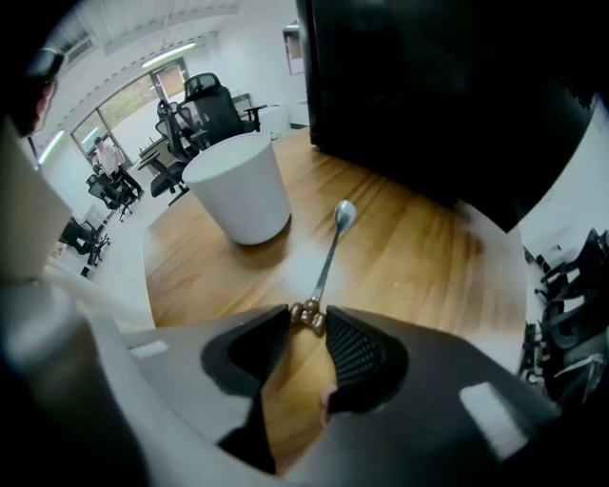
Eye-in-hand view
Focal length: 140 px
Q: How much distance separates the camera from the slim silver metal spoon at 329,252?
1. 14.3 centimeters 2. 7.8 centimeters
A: 1
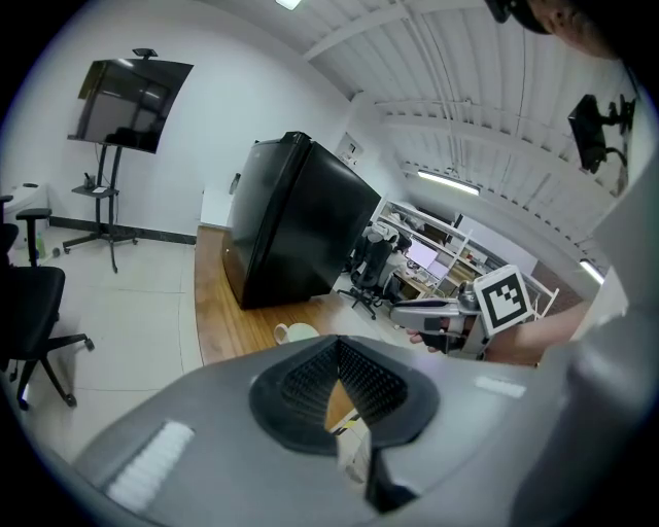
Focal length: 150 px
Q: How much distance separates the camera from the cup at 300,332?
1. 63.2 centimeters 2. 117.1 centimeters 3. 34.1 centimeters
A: 3
